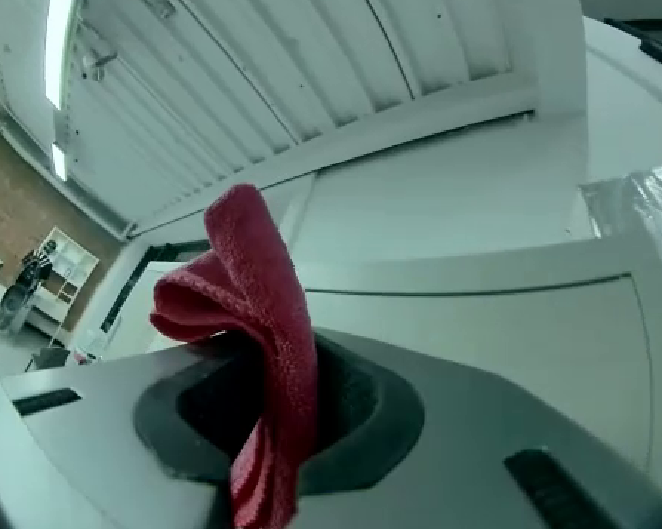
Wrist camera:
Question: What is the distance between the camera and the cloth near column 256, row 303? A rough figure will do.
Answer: In this image, the depth of the cloth near column 256, row 303 is roughly 3 inches.

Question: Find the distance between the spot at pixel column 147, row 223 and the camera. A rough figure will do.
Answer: Along the camera's viewing axis, the spot at pixel column 147, row 223 is 114 inches out.

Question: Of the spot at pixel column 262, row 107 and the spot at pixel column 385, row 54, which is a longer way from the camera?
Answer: In this photo, of the spot at pixel column 262, row 107 and the spot at pixel column 385, row 54, the more distant one is the spot at pixel column 262, row 107.

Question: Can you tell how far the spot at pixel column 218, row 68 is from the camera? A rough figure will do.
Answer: The range from the camera to the spot at pixel column 218, row 68 is 33 inches.

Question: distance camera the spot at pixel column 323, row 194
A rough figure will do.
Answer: The spot at pixel column 323, row 194 has a depth from the camera of 43 inches.

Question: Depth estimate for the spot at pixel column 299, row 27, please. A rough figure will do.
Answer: Seen from the camera, the spot at pixel column 299, row 27 lies at a depth of 26 inches.

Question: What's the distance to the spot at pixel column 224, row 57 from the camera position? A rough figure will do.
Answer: From where the picture was taken, the spot at pixel column 224, row 57 is about 30 inches away.

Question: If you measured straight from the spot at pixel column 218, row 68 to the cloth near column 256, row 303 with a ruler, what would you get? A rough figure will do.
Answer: The distance from the spot at pixel column 218, row 68 to the cloth near column 256, row 303 is 57 inches.

